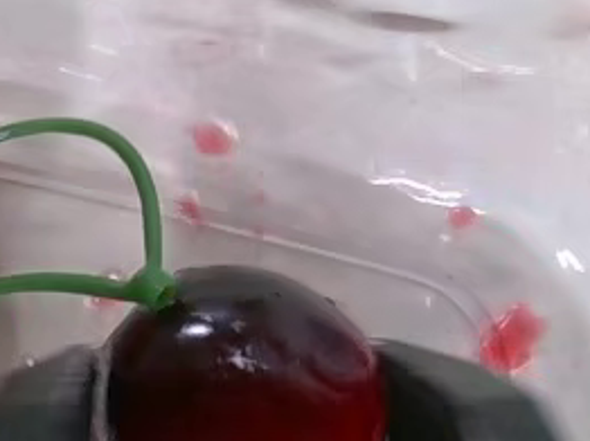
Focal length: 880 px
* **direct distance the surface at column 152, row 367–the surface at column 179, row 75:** 5.3 cm
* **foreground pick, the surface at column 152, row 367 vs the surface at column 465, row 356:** the surface at column 152, row 367
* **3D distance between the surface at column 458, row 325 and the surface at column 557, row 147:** 3.3 cm
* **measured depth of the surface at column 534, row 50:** 14.7 cm
